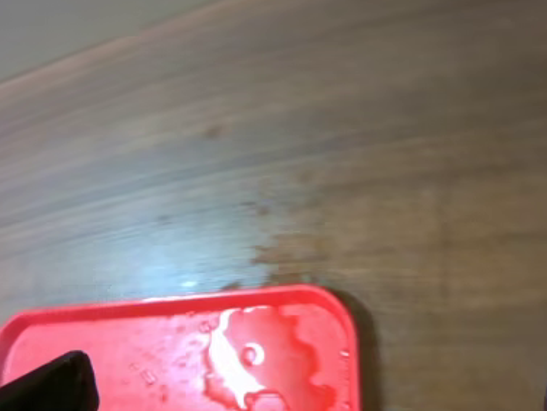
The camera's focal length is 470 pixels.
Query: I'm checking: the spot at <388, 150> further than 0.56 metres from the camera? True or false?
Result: false
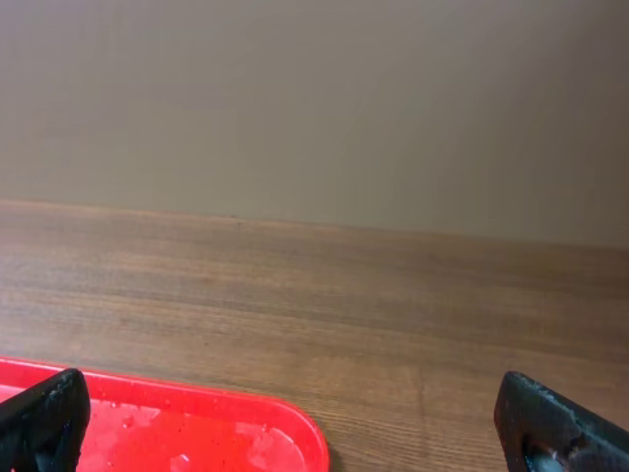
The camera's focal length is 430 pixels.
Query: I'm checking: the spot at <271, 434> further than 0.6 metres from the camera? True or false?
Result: false
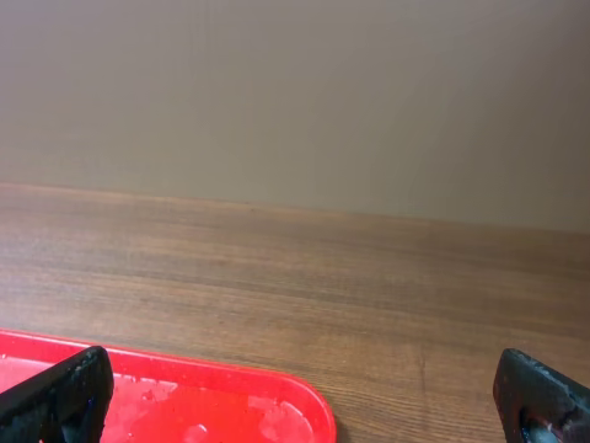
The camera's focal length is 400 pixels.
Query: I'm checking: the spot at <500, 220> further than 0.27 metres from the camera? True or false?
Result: true
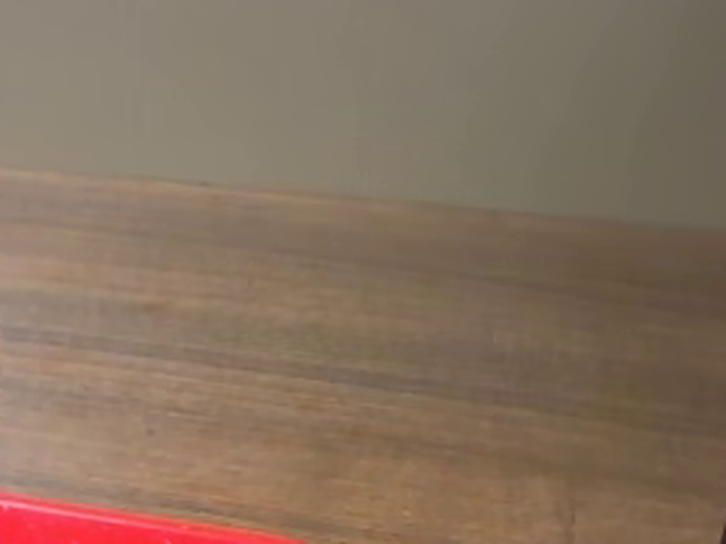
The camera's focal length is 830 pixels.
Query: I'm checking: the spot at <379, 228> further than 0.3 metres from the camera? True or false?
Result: true
